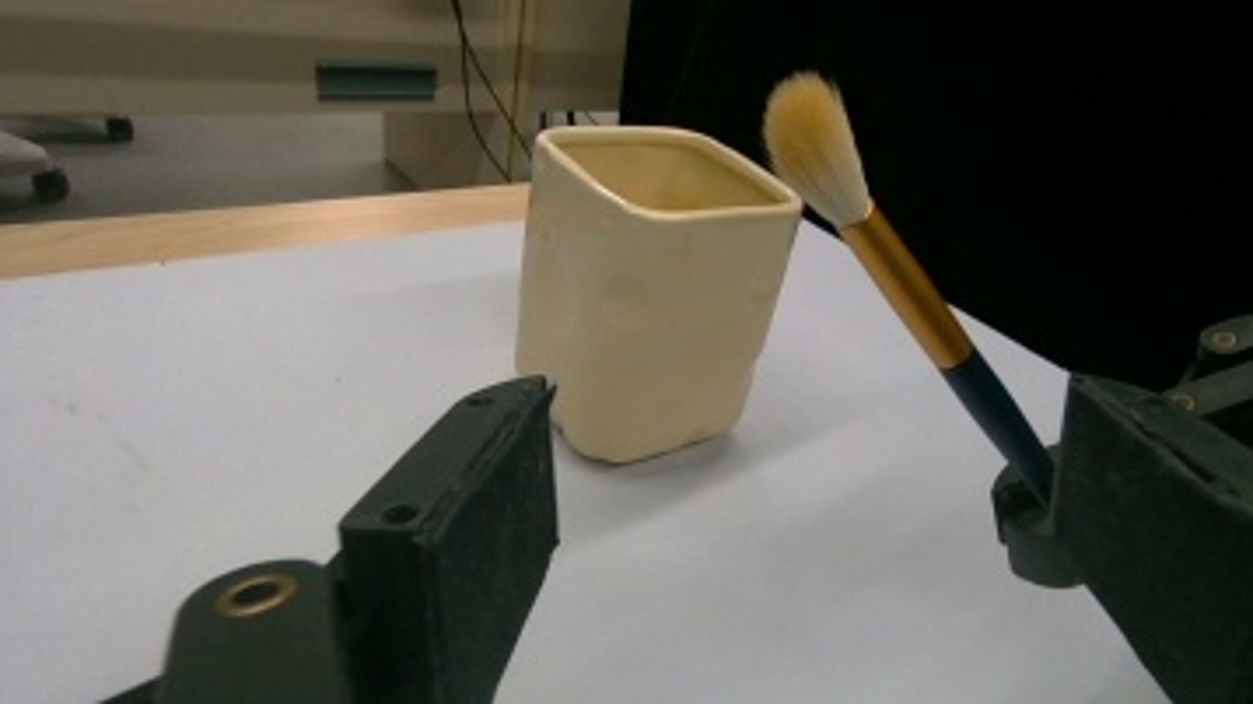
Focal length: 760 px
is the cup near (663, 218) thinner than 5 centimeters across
No.
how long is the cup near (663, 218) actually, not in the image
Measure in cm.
~13.5 centimeters.
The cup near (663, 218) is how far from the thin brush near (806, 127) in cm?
~14.3 centimeters.
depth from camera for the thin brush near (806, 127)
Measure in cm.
~9.8 centimeters.
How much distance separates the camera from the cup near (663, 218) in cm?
~23.7 centimeters.
